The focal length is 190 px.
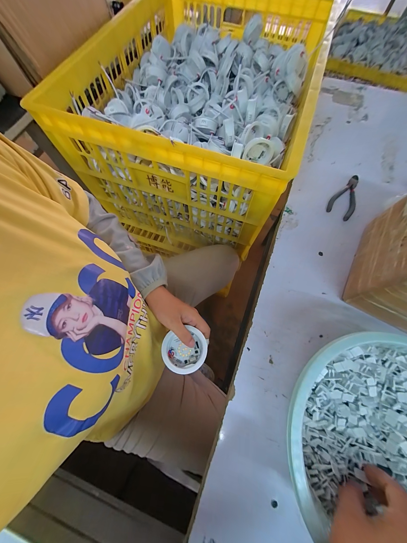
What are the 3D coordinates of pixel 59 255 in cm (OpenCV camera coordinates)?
(-14.1, -1.5, 18.6)

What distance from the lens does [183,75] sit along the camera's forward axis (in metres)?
0.681

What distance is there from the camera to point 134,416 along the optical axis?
15.85 inches

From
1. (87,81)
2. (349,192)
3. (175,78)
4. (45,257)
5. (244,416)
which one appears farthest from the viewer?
(175,78)

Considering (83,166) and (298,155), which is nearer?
(298,155)

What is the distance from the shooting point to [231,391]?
293 mm

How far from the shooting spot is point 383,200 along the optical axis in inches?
16.56

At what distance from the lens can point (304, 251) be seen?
377 millimetres

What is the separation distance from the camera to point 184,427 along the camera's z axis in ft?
1.332

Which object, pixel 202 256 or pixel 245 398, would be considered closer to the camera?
pixel 245 398

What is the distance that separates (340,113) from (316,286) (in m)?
0.519

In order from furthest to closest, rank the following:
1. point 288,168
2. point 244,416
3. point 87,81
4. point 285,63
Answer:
point 285,63 → point 87,81 → point 288,168 → point 244,416

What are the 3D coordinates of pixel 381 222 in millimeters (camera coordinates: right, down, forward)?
(313, -86, 334)

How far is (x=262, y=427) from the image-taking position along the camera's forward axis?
0.910 feet

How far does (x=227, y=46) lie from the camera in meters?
0.652

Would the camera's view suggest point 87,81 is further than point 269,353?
Yes

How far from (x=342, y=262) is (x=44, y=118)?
2.400 feet

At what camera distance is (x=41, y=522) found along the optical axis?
292mm

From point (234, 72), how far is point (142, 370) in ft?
3.224

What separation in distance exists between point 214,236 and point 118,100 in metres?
0.528

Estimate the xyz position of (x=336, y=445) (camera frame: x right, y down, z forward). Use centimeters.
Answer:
(16.0, 20.9, 22.8)

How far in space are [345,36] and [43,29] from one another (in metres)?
2.221

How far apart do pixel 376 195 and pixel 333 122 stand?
251 mm
